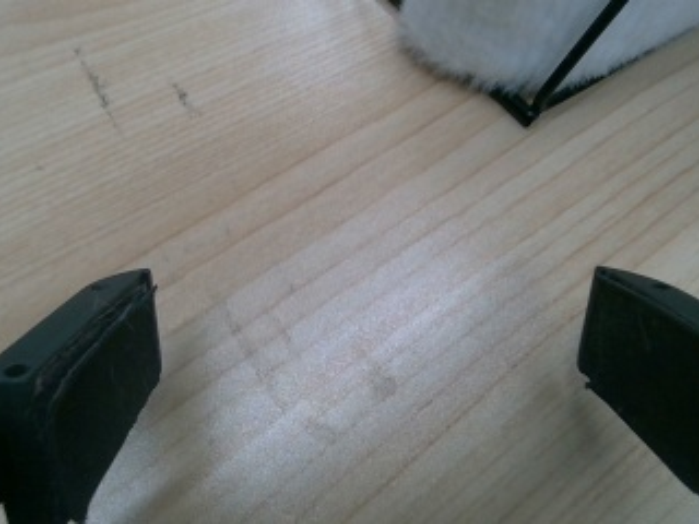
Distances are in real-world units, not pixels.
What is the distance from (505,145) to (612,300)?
0.214ft

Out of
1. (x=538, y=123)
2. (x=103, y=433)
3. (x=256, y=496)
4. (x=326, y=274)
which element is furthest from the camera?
(x=538, y=123)

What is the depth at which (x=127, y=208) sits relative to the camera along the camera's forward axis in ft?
0.408

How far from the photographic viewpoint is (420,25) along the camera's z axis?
5.58 inches

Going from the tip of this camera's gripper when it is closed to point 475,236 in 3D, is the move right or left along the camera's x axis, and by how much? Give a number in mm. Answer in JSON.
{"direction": "right", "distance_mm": 30}

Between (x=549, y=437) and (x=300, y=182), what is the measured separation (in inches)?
3.38

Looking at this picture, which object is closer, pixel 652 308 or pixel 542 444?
pixel 652 308

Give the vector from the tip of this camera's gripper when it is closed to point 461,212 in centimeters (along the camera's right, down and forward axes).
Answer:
(2.8, -2.0, 1.3)

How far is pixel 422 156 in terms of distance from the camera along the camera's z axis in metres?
0.135

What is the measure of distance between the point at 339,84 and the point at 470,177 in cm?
4.9

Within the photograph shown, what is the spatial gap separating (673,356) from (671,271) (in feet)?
0.193

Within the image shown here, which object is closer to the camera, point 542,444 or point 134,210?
point 542,444

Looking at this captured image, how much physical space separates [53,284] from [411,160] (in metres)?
0.100

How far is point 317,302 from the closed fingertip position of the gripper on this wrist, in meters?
0.010

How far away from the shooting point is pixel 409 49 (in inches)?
5.94

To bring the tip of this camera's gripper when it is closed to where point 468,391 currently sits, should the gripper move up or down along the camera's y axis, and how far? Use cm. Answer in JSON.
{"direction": "down", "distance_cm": 2.2}

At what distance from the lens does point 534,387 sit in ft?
0.358

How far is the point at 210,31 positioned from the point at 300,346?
0.110 metres

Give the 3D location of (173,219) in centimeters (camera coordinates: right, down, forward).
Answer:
(-4.7, -1.1, 12.3)

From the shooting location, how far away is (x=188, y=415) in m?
0.103

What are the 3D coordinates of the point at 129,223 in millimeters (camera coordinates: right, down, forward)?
(-59, -10, 123)

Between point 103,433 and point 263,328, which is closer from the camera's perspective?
point 103,433

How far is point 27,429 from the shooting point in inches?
2.13

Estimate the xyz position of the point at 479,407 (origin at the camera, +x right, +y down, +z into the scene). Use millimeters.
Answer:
(28, 32, 107)

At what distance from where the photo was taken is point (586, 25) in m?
0.123

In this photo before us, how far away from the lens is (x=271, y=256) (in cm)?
12.0

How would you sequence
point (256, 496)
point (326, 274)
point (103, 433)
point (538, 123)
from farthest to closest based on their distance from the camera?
point (538, 123), point (326, 274), point (256, 496), point (103, 433)
